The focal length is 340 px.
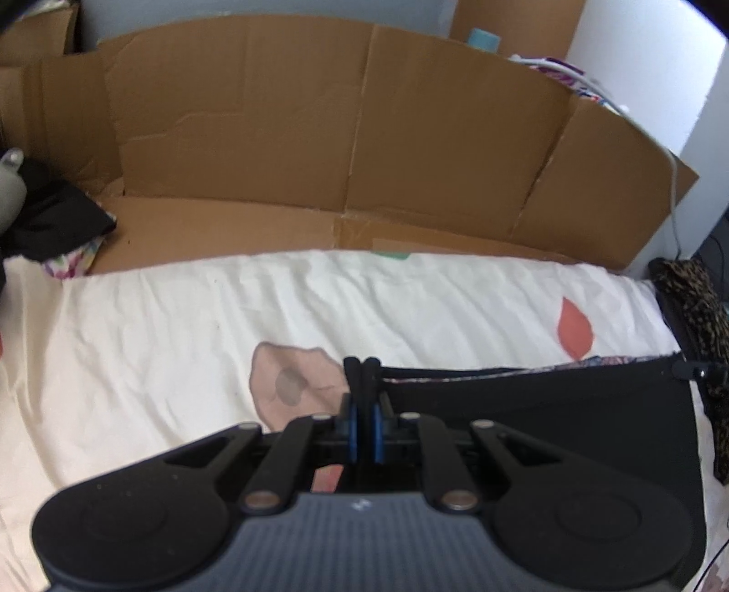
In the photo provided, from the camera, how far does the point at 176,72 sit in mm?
234

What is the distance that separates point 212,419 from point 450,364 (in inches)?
6.86

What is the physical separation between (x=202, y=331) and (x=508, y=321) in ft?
0.854

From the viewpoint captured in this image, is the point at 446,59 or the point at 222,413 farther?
the point at 446,59

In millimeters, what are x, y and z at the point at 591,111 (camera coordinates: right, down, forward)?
(232, -206, 228)

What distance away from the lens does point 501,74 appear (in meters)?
0.234

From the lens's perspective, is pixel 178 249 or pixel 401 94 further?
pixel 178 249

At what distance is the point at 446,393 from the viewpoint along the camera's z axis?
6.19 inches

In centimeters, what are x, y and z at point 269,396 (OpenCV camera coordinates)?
(-5.8, 5.1, 20.1)

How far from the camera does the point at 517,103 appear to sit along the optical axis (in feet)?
0.831

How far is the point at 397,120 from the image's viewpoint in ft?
0.943

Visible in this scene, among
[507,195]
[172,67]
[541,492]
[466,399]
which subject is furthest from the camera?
[507,195]

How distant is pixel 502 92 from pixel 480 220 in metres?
0.159

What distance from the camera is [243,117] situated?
0.285 metres

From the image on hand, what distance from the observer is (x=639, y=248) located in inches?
14.34

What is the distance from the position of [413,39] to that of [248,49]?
0.506 ft

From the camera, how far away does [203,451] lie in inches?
2.99

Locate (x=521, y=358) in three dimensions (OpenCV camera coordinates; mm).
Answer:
(139, 36, 264)

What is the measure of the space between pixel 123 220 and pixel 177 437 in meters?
0.296

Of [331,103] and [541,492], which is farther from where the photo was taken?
[331,103]

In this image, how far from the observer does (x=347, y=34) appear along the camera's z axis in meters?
0.221

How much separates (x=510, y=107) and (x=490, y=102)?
0.068 feet

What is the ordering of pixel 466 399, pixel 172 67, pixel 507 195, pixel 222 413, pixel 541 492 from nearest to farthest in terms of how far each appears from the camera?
pixel 541 492, pixel 466 399, pixel 222 413, pixel 172 67, pixel 507 195
